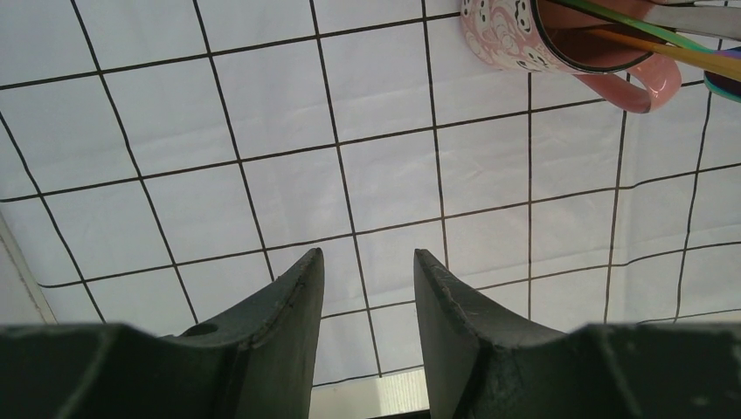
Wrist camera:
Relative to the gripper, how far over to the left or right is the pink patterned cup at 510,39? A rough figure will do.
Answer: 3 inches to the right
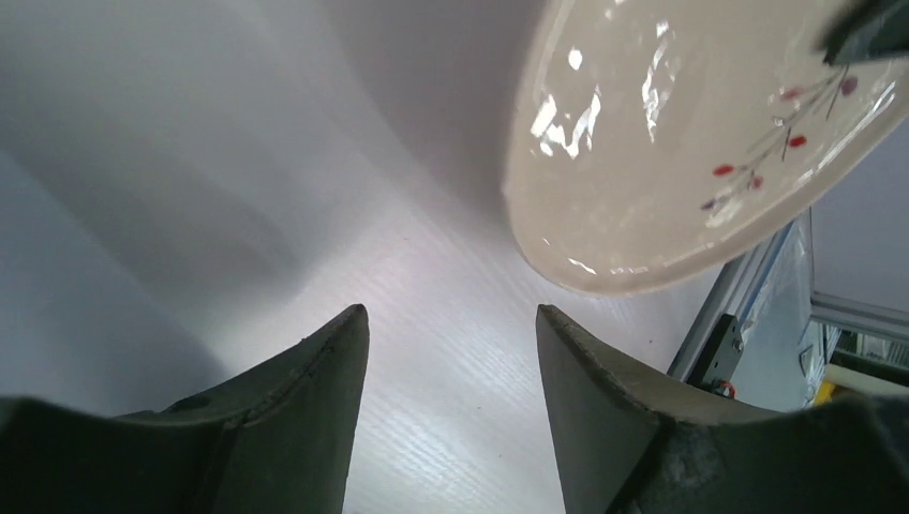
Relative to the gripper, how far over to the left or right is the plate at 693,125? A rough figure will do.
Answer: 4 inches to the right
